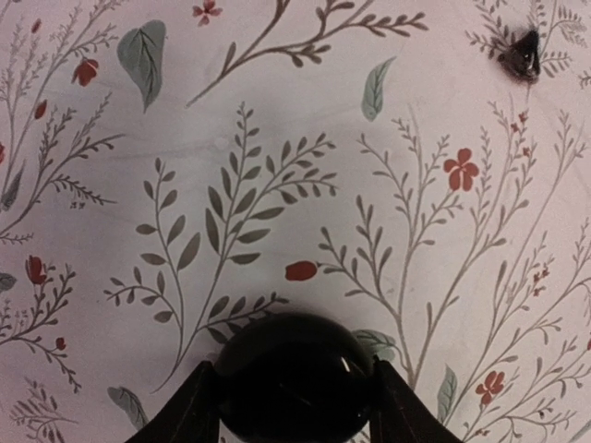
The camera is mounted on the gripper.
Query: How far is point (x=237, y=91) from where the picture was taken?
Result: 3.6in
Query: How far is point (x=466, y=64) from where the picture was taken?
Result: 3.6in
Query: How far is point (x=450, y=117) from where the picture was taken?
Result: 3.7in
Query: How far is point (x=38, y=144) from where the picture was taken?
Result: 3.6in
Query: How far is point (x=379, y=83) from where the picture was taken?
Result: 3.6in
